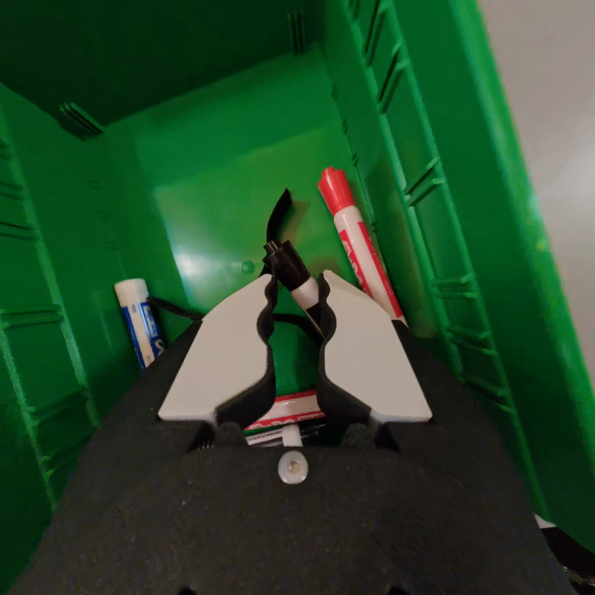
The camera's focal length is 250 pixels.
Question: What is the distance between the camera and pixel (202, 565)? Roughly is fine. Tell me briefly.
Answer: 39 millimeters, roughly.

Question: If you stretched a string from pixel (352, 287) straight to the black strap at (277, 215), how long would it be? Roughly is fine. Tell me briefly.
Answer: About 86 millimeters, straight-line.

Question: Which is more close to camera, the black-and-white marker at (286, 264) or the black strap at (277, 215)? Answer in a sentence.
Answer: The black-and-white marker is the nearer one.

